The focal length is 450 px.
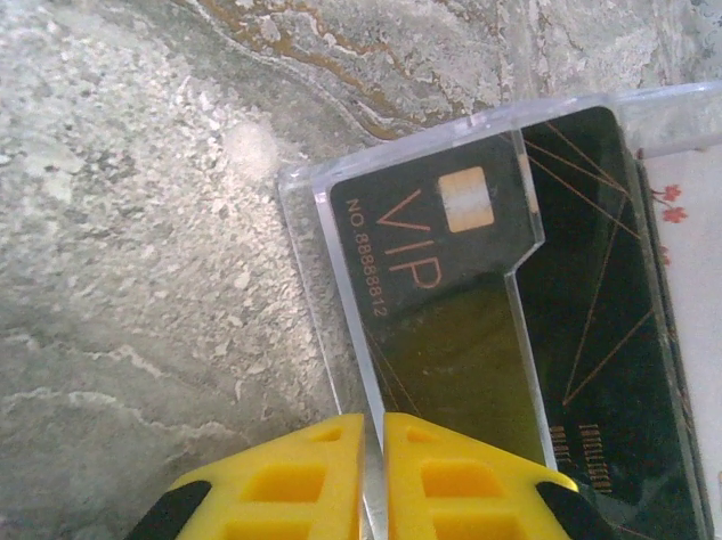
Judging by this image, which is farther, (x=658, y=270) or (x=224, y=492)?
(x=658, y=270)

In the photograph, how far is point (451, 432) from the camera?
0.258 feet

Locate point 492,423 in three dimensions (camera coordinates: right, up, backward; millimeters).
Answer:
(28, -33, -94)

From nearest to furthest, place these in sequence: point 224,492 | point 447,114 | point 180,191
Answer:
point 224,492
point 180,191
point 447,114

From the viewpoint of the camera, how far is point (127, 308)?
75 millimetres

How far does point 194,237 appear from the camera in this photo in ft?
0.27

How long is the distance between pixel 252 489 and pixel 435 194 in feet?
0.20

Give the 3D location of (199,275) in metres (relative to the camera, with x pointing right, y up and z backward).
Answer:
(-0.030, -0.001, -0.083)

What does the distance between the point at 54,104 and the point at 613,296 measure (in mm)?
105

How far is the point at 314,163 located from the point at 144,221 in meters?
0.04

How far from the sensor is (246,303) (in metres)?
0.09

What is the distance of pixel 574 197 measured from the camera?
0.09 m

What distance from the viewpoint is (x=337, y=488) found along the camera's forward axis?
0.202 ft

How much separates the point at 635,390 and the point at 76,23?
12.2 centimetres

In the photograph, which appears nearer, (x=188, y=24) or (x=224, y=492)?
(x=224, y=492)

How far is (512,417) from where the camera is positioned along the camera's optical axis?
0.09 m

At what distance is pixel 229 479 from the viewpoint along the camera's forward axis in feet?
0.21

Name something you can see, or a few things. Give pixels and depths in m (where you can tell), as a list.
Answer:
- clear plastic case [318, 240]
- black card [453, 302]: 0.093 m
